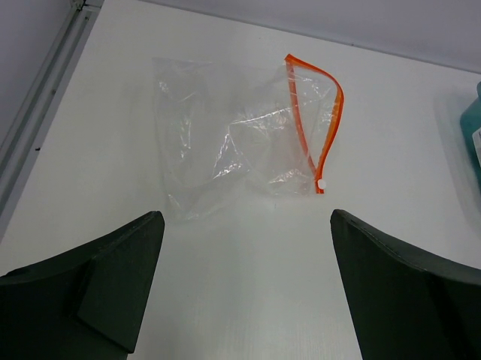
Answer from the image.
Question: Sideways move to line up with the orange-red zip strip near (x=293, y=61), please. Measure in cm.
Answer: Right by 7.0 cm

Question: Let me know the depth of the orange-red zip strip near (x=293, y=61). Measure in cm.
Answer: 44.0 cm

